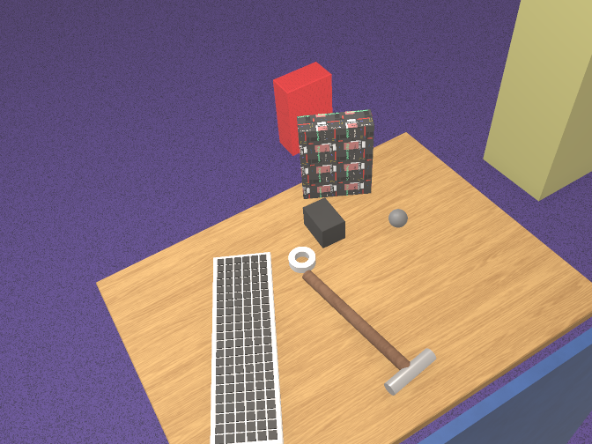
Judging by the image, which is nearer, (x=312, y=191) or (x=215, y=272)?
(x=215, y=272)

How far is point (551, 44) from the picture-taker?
217.6 cm

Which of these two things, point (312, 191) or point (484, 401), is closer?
point (484, 401)

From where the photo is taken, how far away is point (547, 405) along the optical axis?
1.073 metres

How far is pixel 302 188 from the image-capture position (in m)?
1.411

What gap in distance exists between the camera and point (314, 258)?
4.166 ft

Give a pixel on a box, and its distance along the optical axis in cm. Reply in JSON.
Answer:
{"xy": [336, 153], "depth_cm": 131.1}

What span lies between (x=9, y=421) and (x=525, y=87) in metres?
2.367

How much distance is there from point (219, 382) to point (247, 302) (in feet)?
0.605

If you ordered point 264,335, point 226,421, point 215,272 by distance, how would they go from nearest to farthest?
point 226,421 → point 264,335 → point 215,272

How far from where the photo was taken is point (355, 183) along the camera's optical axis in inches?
54.58

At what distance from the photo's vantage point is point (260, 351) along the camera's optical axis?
112.9cm

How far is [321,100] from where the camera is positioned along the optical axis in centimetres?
277.2

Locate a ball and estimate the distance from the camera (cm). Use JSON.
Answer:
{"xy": [397, 218], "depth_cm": 130.7}

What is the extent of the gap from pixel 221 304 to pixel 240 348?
11.4 cm

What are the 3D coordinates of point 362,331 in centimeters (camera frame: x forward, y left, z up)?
(114.2, -13.0, -21.5)

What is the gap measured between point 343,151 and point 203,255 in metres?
0.396

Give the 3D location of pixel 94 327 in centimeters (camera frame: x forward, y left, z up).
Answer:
(230.9, 81.9, -42.8)

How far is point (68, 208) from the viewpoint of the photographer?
9.094ft
